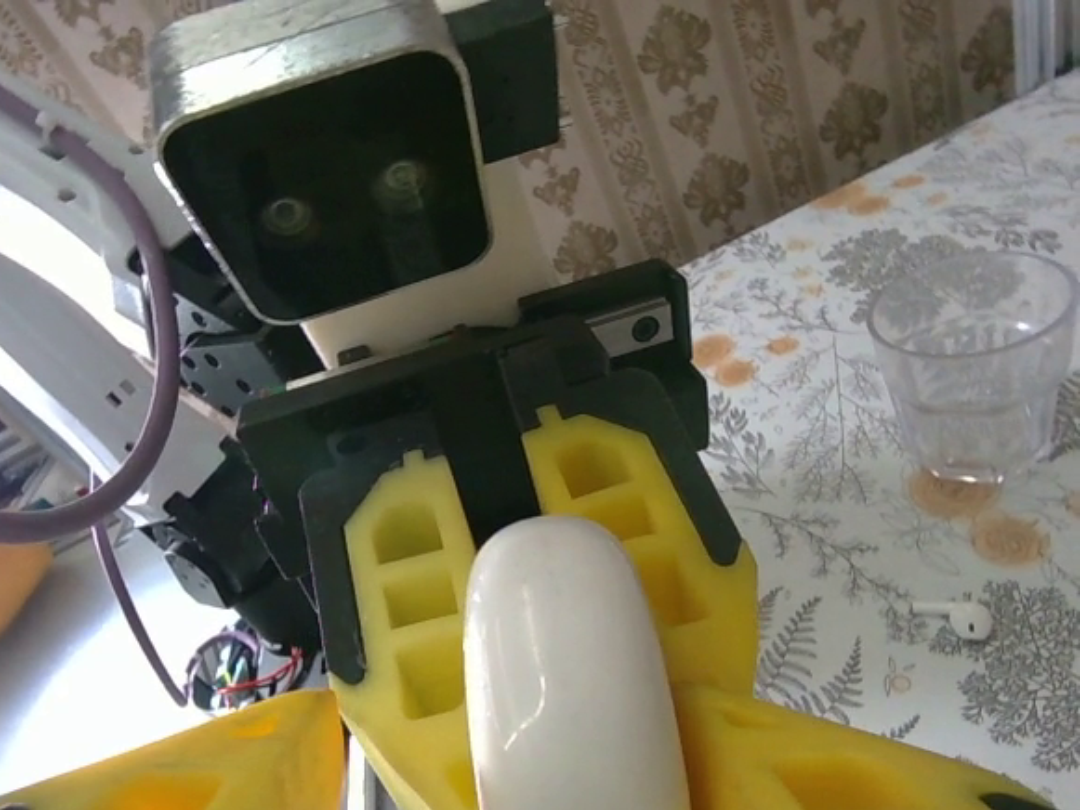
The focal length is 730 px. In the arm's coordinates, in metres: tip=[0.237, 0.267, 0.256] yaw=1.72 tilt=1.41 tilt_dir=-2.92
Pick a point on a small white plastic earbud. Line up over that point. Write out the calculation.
Small white plastic earbud: pixel (971, 621)
Going straight down, the gripper lands: below the picture
Offset right in the picture ≈ 0.125 m
Offset up in the picture ≈ 0.153 m
Picture right, in the arm's axes = (cos(yaw), sin(yaw)) = (cos(1.72), sin(1.72)) = (-0.149, 0.989)
Picture up, in the arm's axes = (-sin(yaw), cos(yaw)) = (-0.989, -0.149)
Move = offset right · picture right + offset up · picture up = 0.125 · (-0.149, 0.989) + 0.153 · (-0.989, -0.149) = (-0.170, 0.101) m
Target = tip + move = (0.237, 0.267) + (-0.170, 0.101) = (0.067, 0.368) m
Length of the move = √((-0.170)² + 0.101²) = 0.198 m
Lined up to begin with (within 0.02 m)? 0.198 ≥ 0.02, so no
